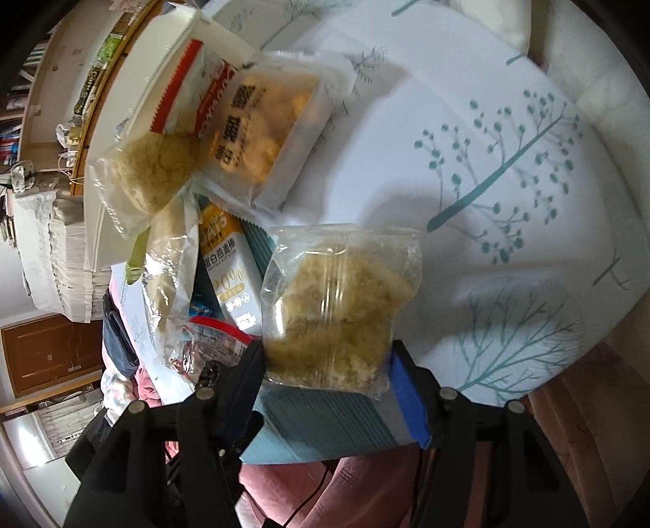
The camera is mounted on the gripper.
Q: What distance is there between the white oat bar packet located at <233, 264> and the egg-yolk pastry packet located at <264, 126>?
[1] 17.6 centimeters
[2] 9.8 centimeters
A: 2
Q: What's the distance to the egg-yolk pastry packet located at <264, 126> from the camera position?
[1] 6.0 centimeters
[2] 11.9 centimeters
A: 2
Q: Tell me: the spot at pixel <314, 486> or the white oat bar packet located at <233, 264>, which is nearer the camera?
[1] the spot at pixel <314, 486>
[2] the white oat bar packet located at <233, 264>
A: 2
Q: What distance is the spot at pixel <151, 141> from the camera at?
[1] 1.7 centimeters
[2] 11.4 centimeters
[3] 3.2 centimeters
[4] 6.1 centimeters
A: 2
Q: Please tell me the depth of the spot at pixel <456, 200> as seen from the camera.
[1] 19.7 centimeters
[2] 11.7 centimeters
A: 2
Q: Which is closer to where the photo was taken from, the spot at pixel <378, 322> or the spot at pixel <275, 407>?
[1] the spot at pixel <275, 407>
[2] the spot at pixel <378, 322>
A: 2
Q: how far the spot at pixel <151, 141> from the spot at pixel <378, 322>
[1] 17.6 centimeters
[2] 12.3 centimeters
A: 1
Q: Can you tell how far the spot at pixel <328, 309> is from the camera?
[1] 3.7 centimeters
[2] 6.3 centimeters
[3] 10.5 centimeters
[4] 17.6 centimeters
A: 3
